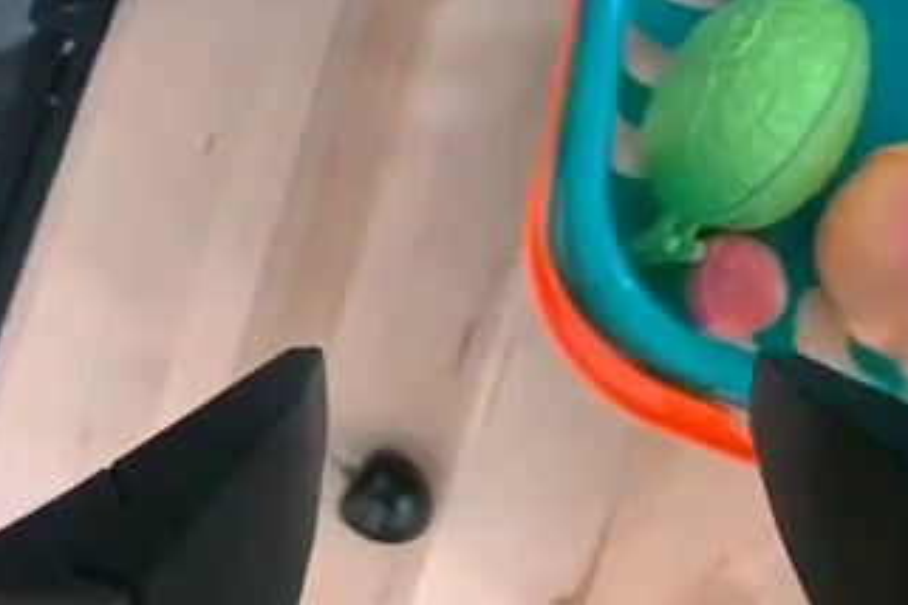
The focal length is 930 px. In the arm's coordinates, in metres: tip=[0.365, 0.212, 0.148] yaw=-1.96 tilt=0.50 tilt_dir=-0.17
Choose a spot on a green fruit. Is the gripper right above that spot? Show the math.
Green fruit: pixel (753, 103)
Spot straight below the gripper: (575, 377)
Error right in the picture ≈ 0.041 m
Error up in the picture ≈ 0.062 m
Picture right, in the arm's axes = (cos(yaw), sin(yaw)) = (cos(-1.96), sin(-1.96)) = (-0.379, -0.925)
Picture up, in the arm's axes = (-sin(yaw), cos(yaw)) = (0.925, -0.379)
Move = error right × picture right + error up × picture up = 0.041 × (-0.379, -0.925) + 0.062 × (0.925, -0.379) = (0.042, -0.061) m
New position = tip + move = (0.365, 0.212) + (0.042, -0.061) = (0.407, 0.151) m
Length of the move = √(0.042² + (-0.061)²) = 0.074 m
Lined up (within 0.02 m)? 0.074 ≥ 0.02, so no
